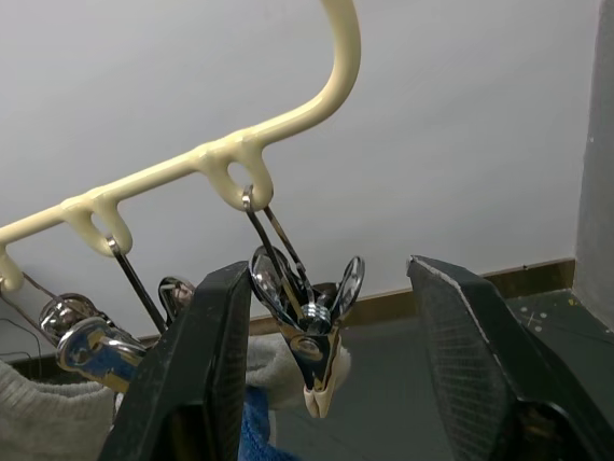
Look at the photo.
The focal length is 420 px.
Point (588, 89) — depth, in cm? Tell me briefly. About 75.9 centimetres from the camera.
Point (252, 275) — depth, in cm? Tell me briefly. About 10.0 centimetres from the camera.
Point (592, 301) — depth, in cm? Tell me briefly. About 97.7 centimetres from the camera.
Point (555, 280) — depth, in cm? Tell me briefly. About 102.5 centimetres from the camera.
Point (68, 422) — depth, in cm? Tell me briefly. About 15.6 centimetres from the camera.
Point (134, 397) — depth, in cm? Tell me briefly. About 6.2 centimetres from the camera.
